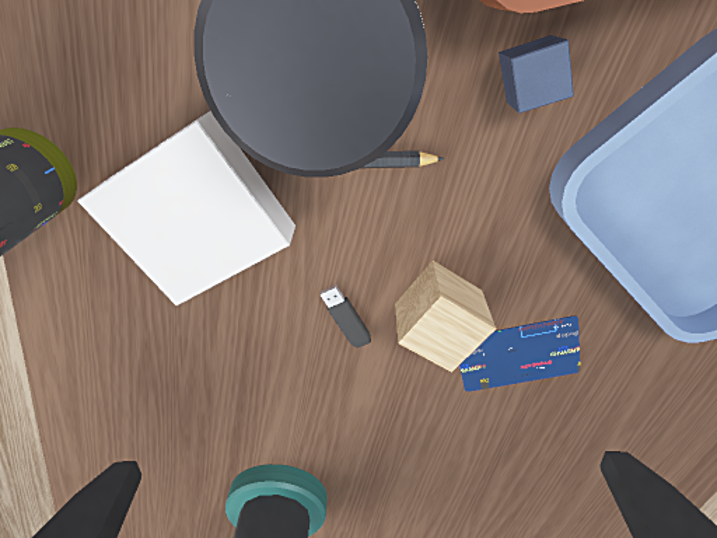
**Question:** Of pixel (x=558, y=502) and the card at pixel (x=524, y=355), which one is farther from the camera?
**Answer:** pixel (x=558, y=502)

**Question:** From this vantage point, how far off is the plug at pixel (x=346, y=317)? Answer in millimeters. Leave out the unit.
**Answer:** 324

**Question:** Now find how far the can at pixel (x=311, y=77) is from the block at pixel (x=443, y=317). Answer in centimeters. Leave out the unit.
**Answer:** 17.1

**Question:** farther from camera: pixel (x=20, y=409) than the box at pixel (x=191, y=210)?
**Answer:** yes

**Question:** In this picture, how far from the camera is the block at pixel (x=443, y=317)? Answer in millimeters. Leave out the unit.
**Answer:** 280

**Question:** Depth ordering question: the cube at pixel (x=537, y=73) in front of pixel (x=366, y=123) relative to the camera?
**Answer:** no

